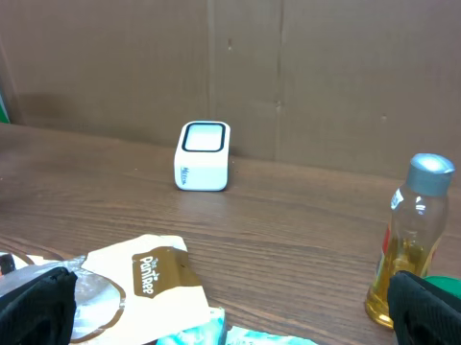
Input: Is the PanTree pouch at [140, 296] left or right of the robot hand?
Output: left
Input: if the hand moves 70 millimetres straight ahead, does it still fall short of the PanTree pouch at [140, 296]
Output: yes
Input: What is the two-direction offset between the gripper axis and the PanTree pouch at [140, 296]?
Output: 94 millimetres to the left, then 158 millimetres down
